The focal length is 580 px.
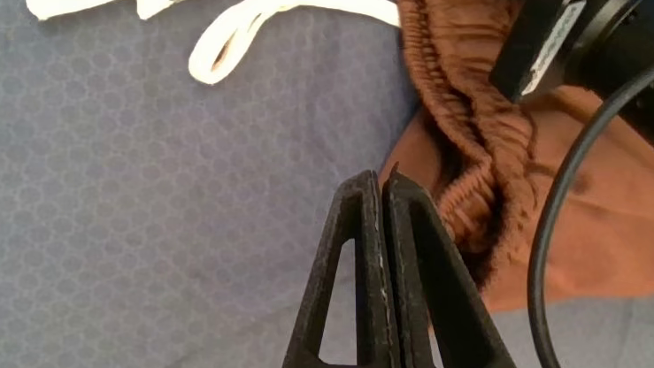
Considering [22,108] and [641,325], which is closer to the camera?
[22,108]

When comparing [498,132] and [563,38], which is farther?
[498,132]

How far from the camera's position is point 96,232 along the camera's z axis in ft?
0.799

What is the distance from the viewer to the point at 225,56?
0.243 meters

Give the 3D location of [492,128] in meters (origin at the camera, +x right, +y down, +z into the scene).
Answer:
(0.071, -0.024, 0.251)

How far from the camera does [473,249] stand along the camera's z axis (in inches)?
10.12

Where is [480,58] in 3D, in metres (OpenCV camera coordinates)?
(0.068, -0.055, 0.258)

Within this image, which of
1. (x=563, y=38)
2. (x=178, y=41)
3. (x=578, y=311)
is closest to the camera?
(x=563, y=38)

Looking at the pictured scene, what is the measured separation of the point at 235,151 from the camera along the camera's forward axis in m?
0.260

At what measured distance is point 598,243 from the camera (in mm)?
294

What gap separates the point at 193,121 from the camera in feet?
0.833

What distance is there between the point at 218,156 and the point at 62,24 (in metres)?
0.080

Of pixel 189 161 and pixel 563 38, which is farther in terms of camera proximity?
pixel 189 161

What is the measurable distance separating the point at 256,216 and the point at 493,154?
0.109 metres

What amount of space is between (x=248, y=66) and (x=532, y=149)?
0.132 metres

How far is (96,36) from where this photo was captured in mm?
234

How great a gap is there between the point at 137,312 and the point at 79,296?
2.6 cm

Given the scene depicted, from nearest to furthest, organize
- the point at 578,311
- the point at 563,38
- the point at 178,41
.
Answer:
the point at 563,38, the point at 178,41, the point at 578,311

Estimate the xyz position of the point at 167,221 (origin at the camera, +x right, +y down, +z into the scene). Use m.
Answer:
(-0.070, 0.017, 0.255)

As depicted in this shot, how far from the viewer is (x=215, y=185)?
25.9cm

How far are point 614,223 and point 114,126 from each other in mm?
243

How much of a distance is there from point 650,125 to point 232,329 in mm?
198

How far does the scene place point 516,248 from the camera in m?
0.254
